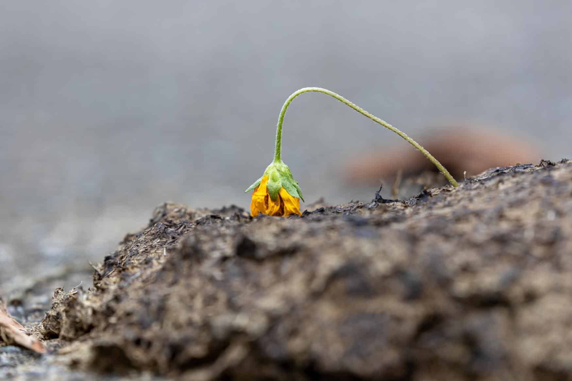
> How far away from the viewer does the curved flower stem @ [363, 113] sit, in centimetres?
~19.4 centimetres
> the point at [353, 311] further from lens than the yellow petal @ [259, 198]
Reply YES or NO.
NO
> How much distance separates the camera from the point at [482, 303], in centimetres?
~13.3 centimetres
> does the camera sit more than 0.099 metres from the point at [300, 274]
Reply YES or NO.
YES
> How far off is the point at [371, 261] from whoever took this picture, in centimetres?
~13.7 centimetres
